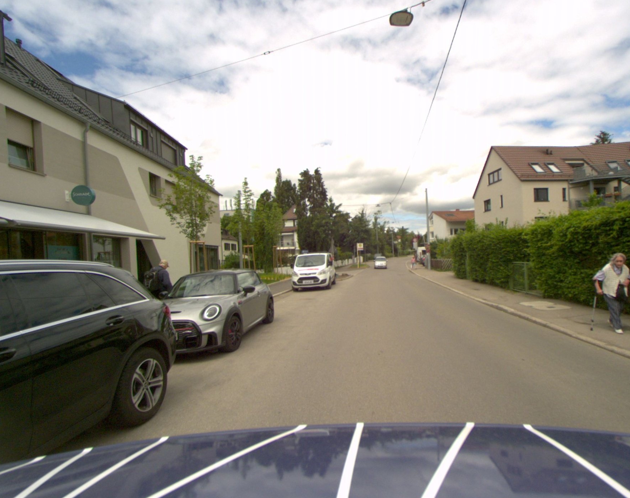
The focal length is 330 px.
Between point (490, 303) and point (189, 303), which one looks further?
point (490, 303)

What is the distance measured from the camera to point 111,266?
1627cm

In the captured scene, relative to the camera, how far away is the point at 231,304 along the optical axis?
6.27m

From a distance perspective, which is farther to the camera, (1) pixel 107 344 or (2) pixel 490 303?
(2) pixel 490 303

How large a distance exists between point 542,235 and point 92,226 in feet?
47.3

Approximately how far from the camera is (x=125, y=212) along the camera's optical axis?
53.0 ft

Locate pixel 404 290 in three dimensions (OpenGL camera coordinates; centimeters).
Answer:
(456, -206, -1563)

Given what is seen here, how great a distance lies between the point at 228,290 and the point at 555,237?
8704 mm

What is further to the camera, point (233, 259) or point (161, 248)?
point (233, 259)

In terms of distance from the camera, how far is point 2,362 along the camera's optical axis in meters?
2.29

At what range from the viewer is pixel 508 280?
40.8 feet

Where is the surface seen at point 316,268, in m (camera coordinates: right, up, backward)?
(0.22, -1.03, -16.79)

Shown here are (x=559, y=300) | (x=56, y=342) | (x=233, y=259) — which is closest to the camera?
(x=56, y=342)

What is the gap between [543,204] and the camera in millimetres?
28268

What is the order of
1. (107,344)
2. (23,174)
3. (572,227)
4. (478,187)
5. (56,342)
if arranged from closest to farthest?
(56,342), (107,344), (572,227), (23,174), (478,187)

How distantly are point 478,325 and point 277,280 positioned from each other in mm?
17574

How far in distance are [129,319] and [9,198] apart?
10.2 meters

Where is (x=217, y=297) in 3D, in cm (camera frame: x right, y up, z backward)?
(-215, -112, -783)

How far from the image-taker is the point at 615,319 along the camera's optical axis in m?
5.30

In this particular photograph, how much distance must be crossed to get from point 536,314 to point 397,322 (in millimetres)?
3736

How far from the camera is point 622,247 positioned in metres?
6.13

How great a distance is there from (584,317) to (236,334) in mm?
7870

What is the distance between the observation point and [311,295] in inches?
609
